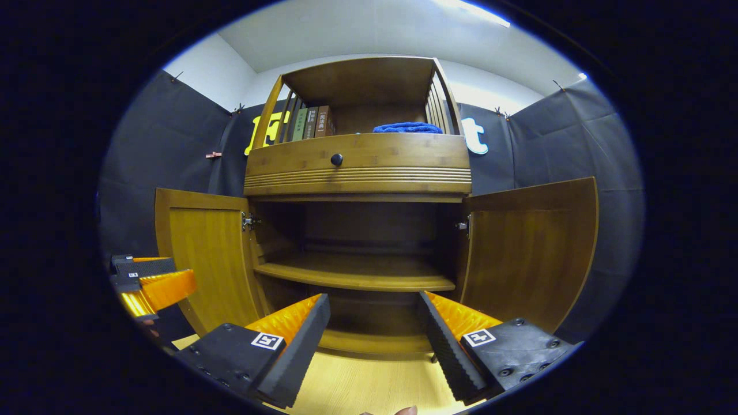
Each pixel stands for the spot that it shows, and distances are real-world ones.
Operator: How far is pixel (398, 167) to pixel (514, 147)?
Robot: About 111.4 centimetres, straight-line.
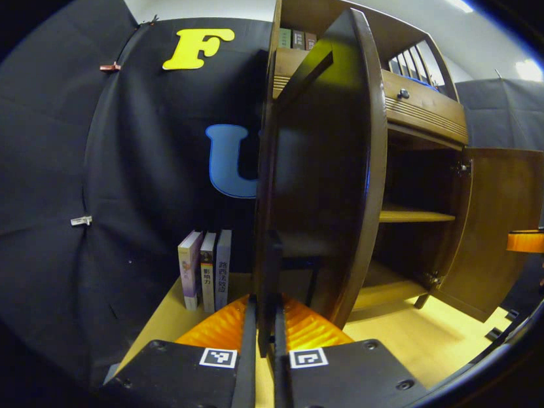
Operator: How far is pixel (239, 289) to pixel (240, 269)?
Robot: About 18.7 centimetres, straight-line.
